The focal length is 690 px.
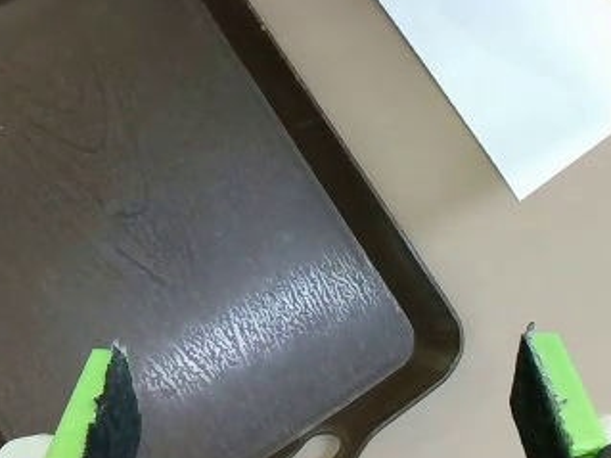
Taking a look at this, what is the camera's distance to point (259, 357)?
412 mm

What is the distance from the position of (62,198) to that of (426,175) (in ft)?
0.795

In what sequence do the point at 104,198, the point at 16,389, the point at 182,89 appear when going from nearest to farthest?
the point at 16,389 < the point at 104,198 < the point at 182,89

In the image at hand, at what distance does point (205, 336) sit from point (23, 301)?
11.1cm

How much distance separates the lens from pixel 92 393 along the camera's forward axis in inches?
4.80

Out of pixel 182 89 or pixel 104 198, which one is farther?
pixel 182 89

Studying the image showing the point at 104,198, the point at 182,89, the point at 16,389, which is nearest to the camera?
the point at 16,389

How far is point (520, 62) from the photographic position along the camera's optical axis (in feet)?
1.698

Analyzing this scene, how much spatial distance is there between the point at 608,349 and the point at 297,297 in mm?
234

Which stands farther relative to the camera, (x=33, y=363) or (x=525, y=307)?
(x=525, y=307)

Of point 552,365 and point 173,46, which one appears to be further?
point 173,46

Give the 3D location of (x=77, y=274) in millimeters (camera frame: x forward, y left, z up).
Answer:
(401, 136, -29)

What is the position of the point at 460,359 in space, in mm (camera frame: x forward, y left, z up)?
(445, -101, -87)

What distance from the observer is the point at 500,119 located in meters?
0.498

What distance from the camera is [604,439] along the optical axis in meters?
0.103

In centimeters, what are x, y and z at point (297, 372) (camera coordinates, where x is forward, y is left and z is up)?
(41.6, 0.5, -8.7)

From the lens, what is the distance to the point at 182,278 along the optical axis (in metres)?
0.414

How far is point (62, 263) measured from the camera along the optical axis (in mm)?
400

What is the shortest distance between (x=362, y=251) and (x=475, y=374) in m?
0.112

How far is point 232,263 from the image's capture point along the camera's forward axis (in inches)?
16.67

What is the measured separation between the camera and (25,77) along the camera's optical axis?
424 mm

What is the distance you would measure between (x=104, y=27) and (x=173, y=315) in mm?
200
